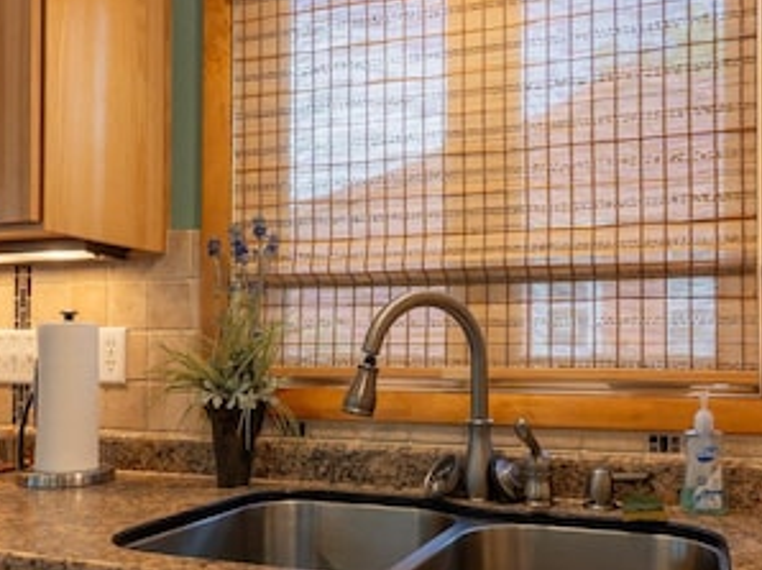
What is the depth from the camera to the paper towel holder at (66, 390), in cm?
144.8
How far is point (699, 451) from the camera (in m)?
1.224
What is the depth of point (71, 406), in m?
1.449
